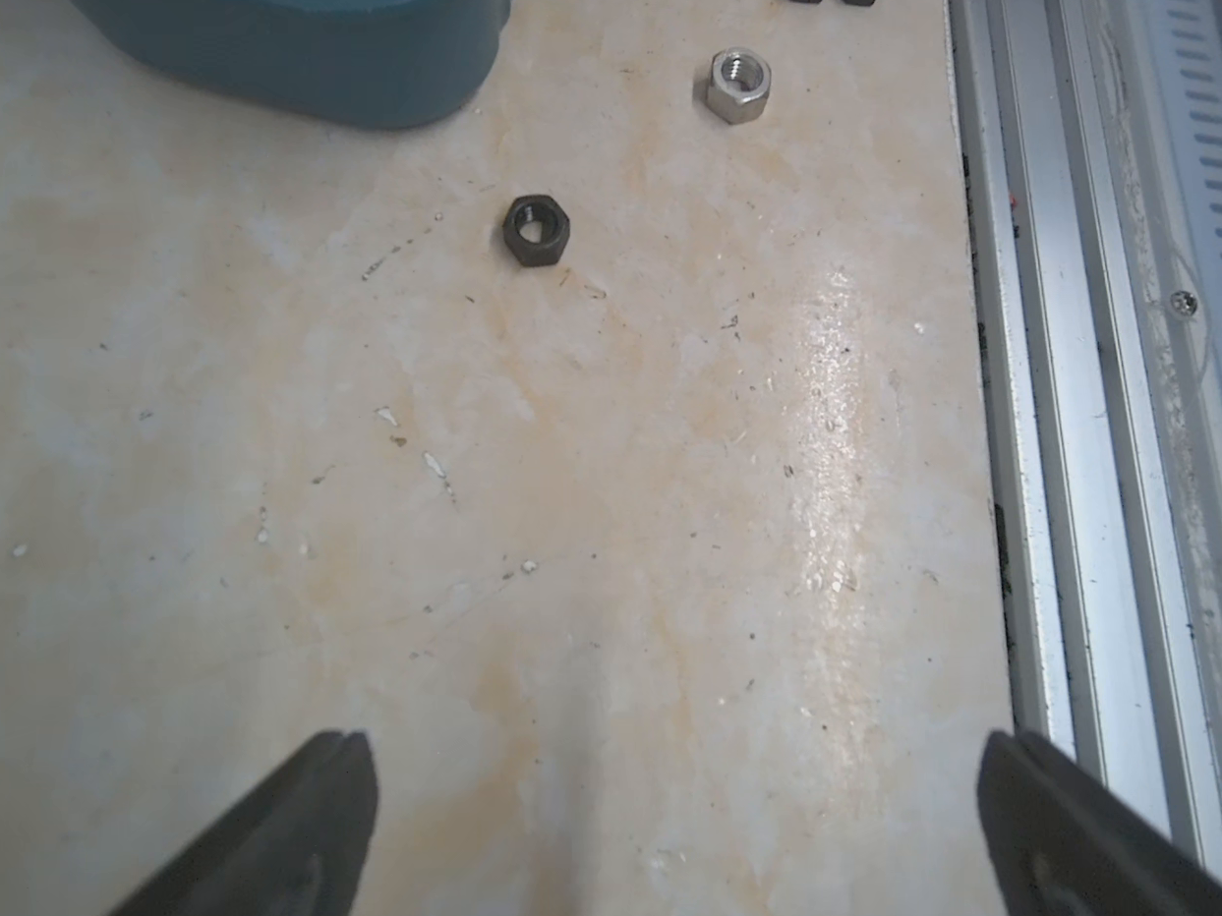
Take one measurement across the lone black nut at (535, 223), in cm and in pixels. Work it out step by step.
True size ≈ 2.4 cm
Opposite edges: (535, 195), (535, 267)
Apparent size = 267 - 195 = 72 px
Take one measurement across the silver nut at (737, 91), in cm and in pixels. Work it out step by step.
True size ≈ 2.9 cm
Opposite edges: (731, 123), (746, 49)
Apparent size = √((746 - 731)² + (123 - 49)²) = 76 px
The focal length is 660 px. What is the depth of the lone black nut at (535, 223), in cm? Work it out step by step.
Distance from the camera = focal length · true size / apparent size = 660 · 2.4 / 72 = 22.0 cm
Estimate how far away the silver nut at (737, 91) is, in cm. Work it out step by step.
Distance from the camera = focal length · true size / apparent size = 660 · 2.9 / 76 = 25.2 cm
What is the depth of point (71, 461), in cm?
19.1
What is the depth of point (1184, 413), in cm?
24.5
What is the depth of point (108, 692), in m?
0.18
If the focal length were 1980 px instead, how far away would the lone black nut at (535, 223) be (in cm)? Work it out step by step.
Distance from the camera = focal length · true size / apparent size = 1980 · 2.4 / 72 = 66.0 cm
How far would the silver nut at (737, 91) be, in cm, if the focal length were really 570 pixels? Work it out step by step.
Distance from the camera = focal length · true size / apparent size = 570 · 2.9 / 76 = 21.8 cm
